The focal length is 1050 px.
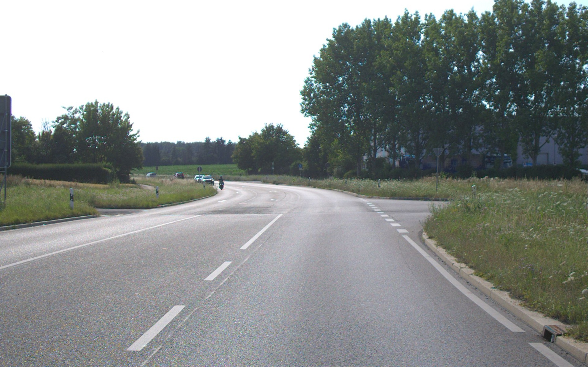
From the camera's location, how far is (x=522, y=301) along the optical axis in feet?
39.1

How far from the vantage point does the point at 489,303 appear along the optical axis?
12665mm

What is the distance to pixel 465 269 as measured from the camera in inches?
636

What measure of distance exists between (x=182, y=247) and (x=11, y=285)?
24.3ft

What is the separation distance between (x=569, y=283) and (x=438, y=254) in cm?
812

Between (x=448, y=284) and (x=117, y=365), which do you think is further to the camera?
(x=448, y=284)

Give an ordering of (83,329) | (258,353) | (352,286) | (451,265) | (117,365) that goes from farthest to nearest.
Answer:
1. (451,265)
2. (352,286)
3. (83,329)
4. (258,353)
5. (117,365)

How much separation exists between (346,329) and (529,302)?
8.48ft

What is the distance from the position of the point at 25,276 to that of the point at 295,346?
23.8 ft

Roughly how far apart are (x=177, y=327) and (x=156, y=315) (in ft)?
2.98

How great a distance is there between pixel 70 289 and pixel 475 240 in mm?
8968

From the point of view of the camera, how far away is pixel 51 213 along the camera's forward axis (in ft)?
110

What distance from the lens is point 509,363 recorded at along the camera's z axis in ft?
28.8

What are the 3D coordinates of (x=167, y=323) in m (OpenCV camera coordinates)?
(-1.28, 1.46, 10.74)

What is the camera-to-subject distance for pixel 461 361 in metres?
8.68

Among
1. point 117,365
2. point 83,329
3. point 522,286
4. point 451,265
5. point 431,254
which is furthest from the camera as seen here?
point 431,254

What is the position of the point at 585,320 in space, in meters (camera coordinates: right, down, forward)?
(2.77, 1.32, 9.90)

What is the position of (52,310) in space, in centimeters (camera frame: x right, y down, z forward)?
(-266, 144, 1165)

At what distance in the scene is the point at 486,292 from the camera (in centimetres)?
1380

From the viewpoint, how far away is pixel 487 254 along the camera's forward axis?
16.2 metres

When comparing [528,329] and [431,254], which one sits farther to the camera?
[431,254]

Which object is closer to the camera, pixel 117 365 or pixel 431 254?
pixel 117 365

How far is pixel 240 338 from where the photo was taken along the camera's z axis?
32.1 feet
